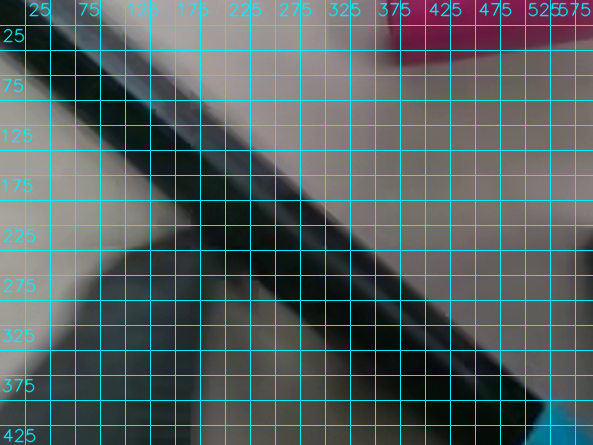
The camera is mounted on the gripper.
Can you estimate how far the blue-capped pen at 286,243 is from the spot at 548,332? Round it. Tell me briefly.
About 3 centimeters apart.
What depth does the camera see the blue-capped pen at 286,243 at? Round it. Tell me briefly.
About 9 centimeters from the camera.
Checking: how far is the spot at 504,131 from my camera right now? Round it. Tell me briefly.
The spot at 504,131 sits about 10 centimeters away.
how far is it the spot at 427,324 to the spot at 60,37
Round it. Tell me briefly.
Best guess: 5 centimeters.
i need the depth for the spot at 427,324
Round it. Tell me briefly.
About 9 centimeters from the camera.
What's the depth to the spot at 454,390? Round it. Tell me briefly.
The spot at 454,390 sits about 9 centimeters away.
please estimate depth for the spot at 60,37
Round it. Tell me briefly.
Around 10 centimeters.
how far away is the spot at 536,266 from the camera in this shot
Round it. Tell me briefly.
Maybe 10 centimeters.
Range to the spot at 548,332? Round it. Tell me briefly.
The depth is 10 centimeters.
